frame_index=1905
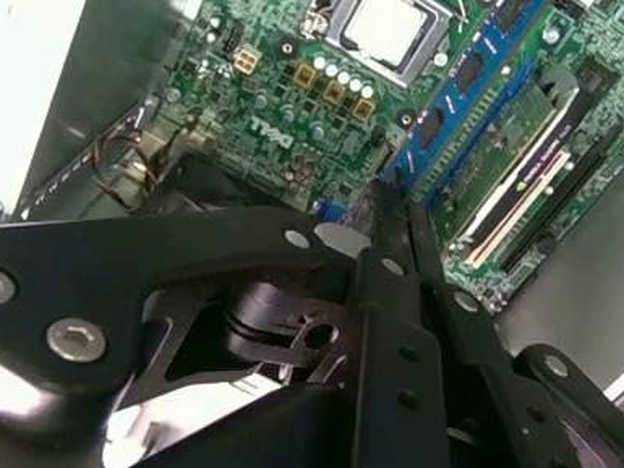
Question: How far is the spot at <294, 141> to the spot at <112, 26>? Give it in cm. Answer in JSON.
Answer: {"result_cm": 14}

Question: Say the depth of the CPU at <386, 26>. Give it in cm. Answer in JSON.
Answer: {"result_cm": 33}

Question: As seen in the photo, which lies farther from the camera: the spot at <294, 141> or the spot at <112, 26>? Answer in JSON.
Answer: {"result": "spot at <294, 141>"}

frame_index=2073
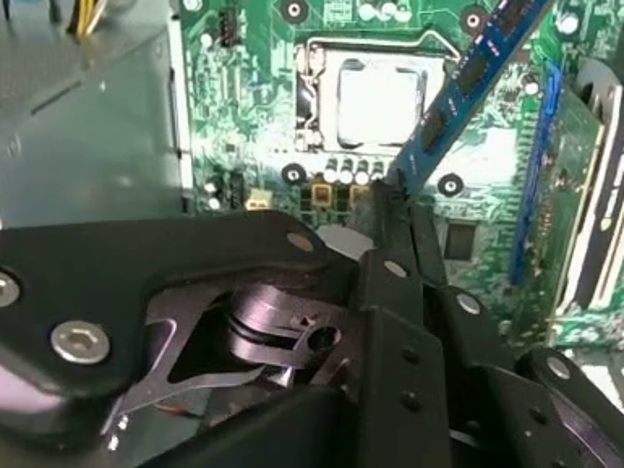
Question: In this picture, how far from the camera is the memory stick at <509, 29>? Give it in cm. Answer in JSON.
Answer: {"result_cm": 16}

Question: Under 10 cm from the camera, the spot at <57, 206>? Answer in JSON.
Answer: {"result": false}

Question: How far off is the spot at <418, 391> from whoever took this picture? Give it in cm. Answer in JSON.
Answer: {"result_cm": 8}

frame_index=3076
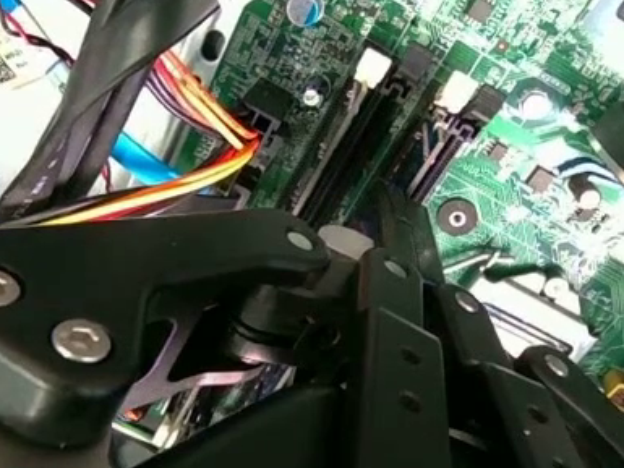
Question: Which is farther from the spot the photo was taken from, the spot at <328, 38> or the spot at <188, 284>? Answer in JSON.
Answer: {"result": "spot at <328, 38>"}

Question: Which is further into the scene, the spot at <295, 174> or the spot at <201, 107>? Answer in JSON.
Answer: {"result": "spot at <295, 174>"}

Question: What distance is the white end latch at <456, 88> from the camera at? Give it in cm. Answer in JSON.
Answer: {"result_cm": 16}

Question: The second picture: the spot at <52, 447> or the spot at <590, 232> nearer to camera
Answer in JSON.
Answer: {"result": "spot at <52, 447>"}

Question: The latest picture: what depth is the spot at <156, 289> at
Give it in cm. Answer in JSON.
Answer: {"result_cm": 9}

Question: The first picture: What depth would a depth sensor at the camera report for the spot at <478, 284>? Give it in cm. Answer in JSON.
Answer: {"result_cm": 40}

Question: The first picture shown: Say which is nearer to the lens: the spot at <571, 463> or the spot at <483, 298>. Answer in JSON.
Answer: {"result": "spot at <571, 463>"}

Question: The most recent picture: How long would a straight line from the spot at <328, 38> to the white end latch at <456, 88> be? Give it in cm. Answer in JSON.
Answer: {"result_cm": 4}

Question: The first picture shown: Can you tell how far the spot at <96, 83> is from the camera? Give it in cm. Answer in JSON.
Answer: {"result_cm": 27}

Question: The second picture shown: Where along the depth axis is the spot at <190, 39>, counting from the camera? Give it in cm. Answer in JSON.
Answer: {"result_cm": 29}

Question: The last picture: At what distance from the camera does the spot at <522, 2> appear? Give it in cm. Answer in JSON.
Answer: {"result_cm": 16}

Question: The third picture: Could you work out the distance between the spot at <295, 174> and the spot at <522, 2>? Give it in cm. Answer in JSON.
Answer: {"result_cm": 7}

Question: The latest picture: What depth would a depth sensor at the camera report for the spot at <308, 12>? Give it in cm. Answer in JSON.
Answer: {"result_cm": 16}

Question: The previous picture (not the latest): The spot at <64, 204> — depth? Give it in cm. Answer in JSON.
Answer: {"result_cm": 21}

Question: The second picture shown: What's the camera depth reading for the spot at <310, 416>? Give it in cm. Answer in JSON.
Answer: {"result_cm": 8}

